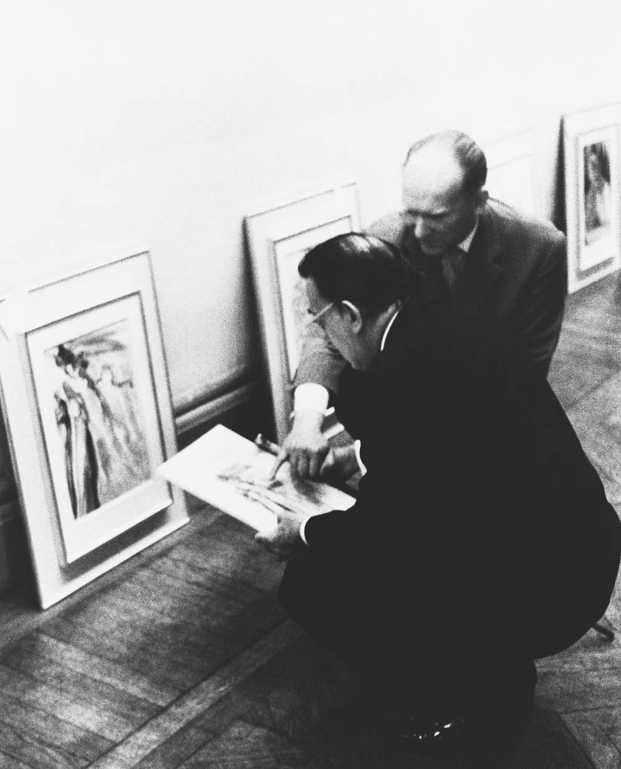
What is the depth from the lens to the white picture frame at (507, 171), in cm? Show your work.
Opposite edges: (525, 129), (529, 214)
Physical size across the view ≈ 38.4 cm
Apparent size = √((529 − 525)² + (214 − 129)²) = 85 px
Focal length ≈ 1030 px
Distance from the camera = focal length × physical size ÷ apparent size = 1030 × 38.4 ÷ 85 = 465.3 cm
